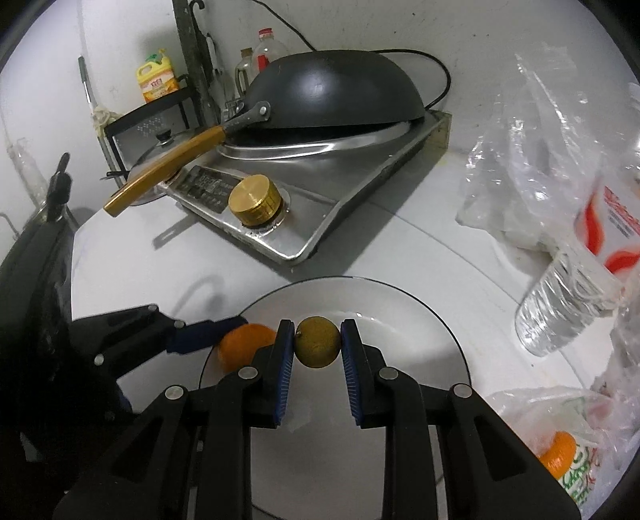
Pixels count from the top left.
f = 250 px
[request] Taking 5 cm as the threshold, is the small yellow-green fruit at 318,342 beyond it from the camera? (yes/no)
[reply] yes
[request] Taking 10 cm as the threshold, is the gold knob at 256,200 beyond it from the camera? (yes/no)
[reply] yes
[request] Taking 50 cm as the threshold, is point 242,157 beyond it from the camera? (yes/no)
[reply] no
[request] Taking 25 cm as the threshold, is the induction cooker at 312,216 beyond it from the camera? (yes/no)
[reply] no
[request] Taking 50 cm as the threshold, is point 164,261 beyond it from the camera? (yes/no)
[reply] no
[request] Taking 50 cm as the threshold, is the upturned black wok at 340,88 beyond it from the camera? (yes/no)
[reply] no
